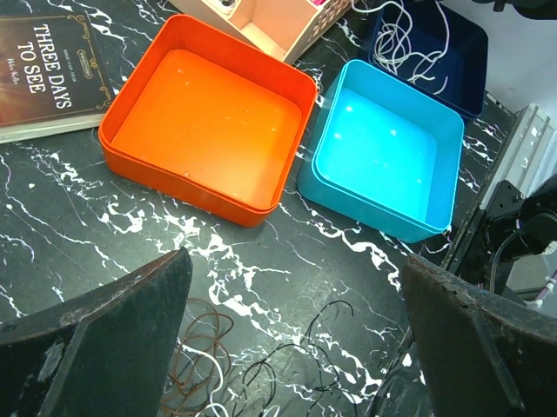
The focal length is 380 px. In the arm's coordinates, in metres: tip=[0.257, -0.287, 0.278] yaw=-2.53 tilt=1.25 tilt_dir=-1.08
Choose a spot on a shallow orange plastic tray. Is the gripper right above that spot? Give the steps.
Shallow orange plastic tray: pixel (204, 122)
Going straight down, the gripper lands at: (212, 309)
Gap right in the image ≈ -0.021 m
Gap up in the image ≈ 0.216 m
Image right, in the arm's axes = (cos(yaw), sin(yaw)) = (cos(-2.53), sin(-2.53)) = (-0.819, -0.574)
Image up, in the arm's axes = (-sin(yaw), cos(yaw)) = (0.574, -0.819)
Move = gap right · image right + gap up · image up = -0.021 · (-0.819, -0.574) + 0.216 · (0.574, -0.819) = (0.141, -0.165) m
Goal = tip + move = (0.257, -0.287) + (0.141, -0.165) = (0.398, -0.452) m
Distance to move = √(0.141² + (-0.165)²) = 0.217 m
Lined up (within 0.02 m)? 0.217 ≥ 0.02, so no
